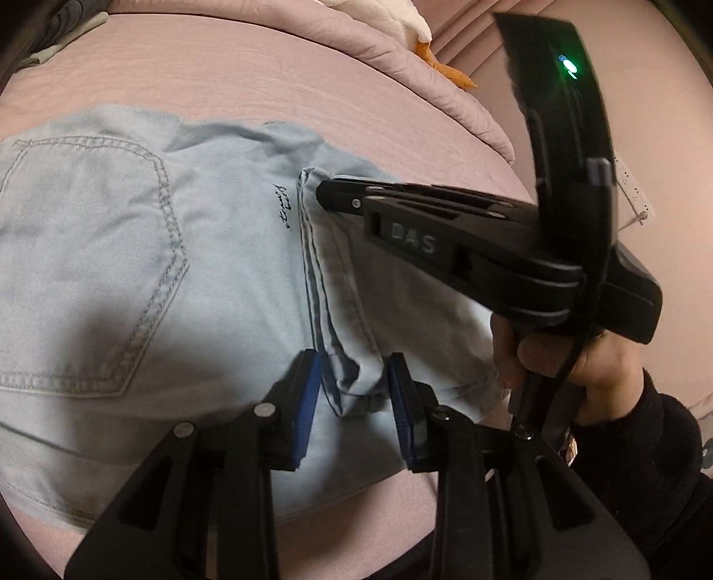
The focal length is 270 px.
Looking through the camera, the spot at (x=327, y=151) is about 16.9 cm away.
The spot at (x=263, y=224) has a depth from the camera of 12.4 cm.
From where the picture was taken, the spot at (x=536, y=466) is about 4.8 cm away.
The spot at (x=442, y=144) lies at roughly 39.9 cm from the camera.
